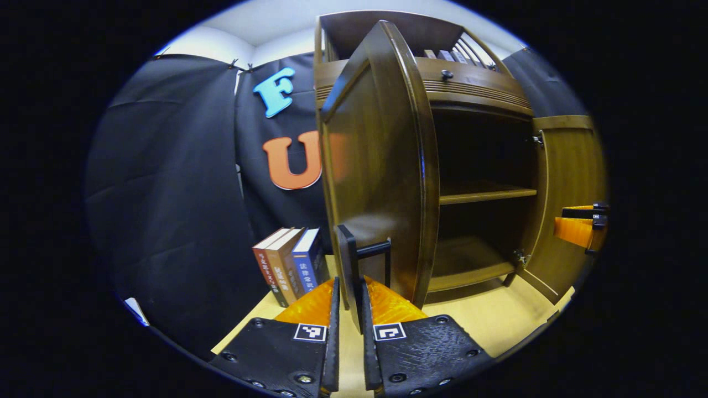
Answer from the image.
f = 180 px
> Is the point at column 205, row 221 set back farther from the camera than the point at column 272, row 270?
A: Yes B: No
A: Yes
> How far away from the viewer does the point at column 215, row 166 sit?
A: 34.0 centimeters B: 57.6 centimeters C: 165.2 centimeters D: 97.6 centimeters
B: 57.6 centimeters
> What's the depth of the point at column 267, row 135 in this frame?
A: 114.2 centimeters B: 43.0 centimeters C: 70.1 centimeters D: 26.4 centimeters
C: 70.1 centimeters
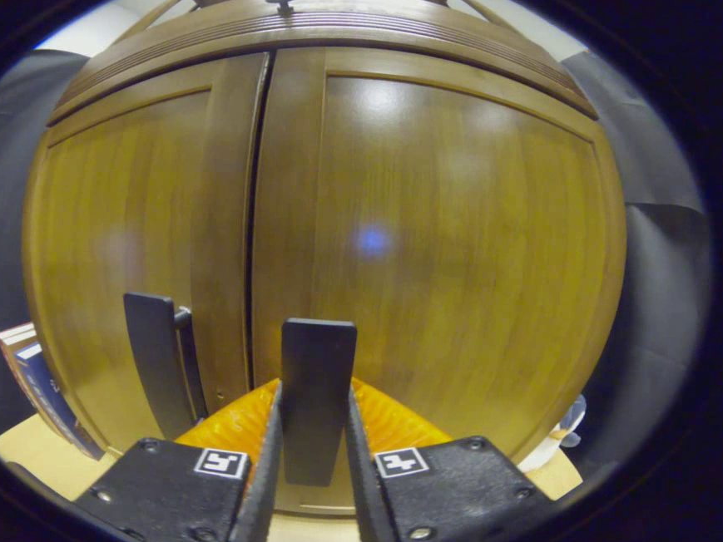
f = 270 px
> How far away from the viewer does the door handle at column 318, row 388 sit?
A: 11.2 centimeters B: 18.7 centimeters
A: 11.2 centimeters
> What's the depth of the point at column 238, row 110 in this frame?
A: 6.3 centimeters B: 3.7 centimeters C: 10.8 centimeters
C: 10.8 centimeters
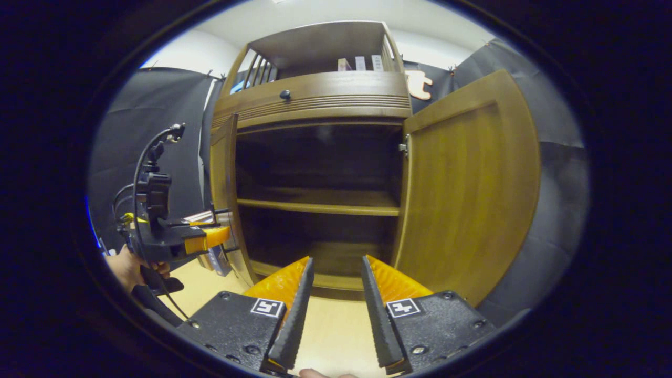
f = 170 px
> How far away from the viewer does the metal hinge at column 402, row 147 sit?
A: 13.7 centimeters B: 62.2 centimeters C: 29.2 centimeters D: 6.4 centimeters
C: 29.2 centimeters
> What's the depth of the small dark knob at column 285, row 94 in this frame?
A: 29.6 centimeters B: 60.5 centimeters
A: 29.6 centimeters
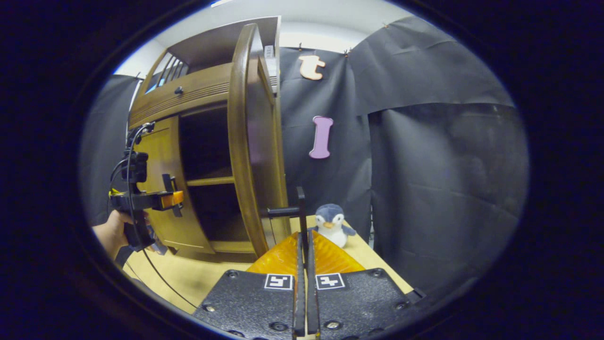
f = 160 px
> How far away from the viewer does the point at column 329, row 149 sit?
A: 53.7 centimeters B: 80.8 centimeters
B: 80.8 centimeters
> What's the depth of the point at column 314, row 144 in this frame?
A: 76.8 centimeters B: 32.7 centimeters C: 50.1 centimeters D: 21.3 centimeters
A: 76.8 centimeters
